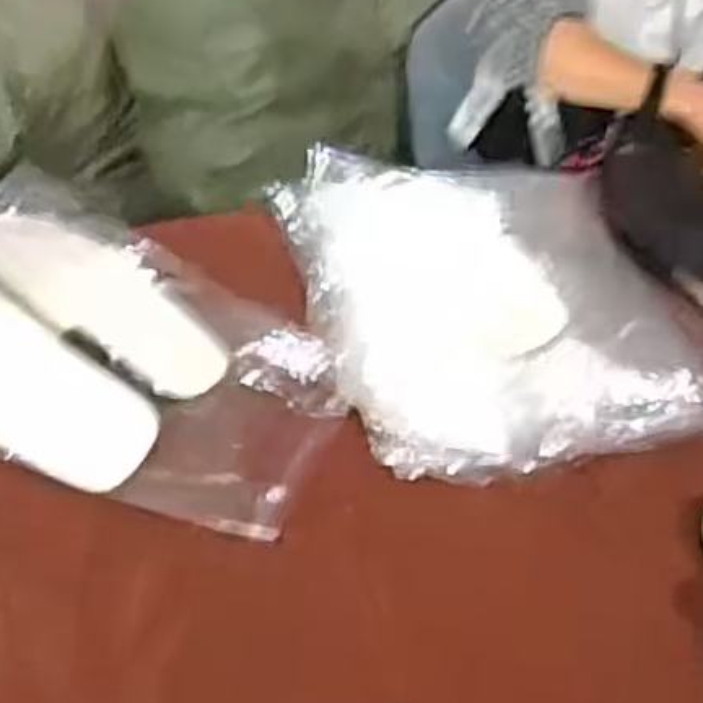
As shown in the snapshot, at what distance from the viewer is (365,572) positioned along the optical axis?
75.3cm

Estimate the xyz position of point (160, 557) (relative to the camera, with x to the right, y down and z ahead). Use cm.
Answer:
(-14.0, 15.1, 75.2)

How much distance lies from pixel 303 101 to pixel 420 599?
1.275 metres

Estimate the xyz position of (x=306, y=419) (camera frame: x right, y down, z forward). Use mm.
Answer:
(-36, 57, 853)

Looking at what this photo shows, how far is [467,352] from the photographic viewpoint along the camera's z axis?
940mm

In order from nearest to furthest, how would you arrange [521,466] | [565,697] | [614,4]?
[565,697]
[521,466]
[614,4]

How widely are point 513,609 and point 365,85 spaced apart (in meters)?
1.496

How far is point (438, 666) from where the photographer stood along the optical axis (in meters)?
0.715

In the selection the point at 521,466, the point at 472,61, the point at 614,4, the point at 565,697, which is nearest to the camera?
the point at 565,697

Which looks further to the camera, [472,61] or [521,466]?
[472,61]

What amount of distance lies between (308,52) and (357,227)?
866 millimetres

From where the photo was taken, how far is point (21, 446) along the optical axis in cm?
80.9

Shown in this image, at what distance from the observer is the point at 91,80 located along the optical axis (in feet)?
6.518

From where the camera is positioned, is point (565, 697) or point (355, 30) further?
point (355, 30)

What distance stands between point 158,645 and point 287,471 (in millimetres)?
178

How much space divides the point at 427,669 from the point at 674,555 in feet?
0.719

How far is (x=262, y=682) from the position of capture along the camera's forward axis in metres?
0.695

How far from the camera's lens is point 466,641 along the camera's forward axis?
0.726 metres

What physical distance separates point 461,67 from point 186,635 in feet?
3.458

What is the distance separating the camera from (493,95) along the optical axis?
1.517 meters

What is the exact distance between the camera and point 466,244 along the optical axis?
1.044m

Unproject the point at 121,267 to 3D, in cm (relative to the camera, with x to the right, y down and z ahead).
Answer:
(-20.6, -7.3, 95.2)

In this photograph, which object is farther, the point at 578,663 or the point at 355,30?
the point at 355,30
